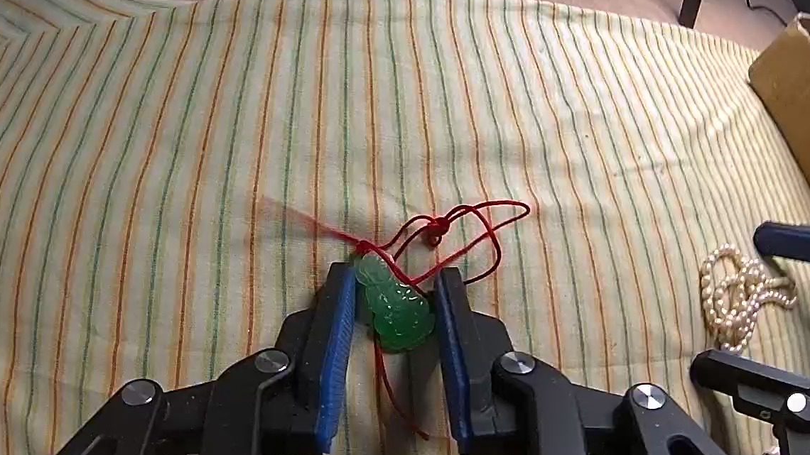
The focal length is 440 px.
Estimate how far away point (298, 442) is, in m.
0.063
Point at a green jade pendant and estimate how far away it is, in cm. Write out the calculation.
Pixel: (403, 317)
Endpoints: (370, 309), (415, 290)
Span in the image = sqrt((415 - 370)^2 + (309 - 290)^2) = 49 px
Real span: about 1.3 cm
Depth = focal length * real span / span in the image = 440 * 1.3 / 49 = 11.7 cm
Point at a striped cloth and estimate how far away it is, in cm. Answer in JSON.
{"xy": [63, 179], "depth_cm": 11.3}
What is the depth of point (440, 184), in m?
0.142
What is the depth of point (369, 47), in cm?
16.8
